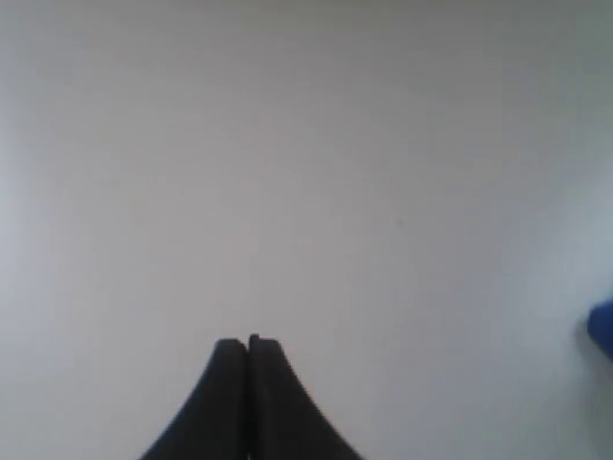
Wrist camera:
The side offset from the fingertips to the blue towel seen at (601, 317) works out to 208 mm right.
Ignoring sideways offset, the blue towel is ahead of the fingertips along the approach axis by 194 mm.
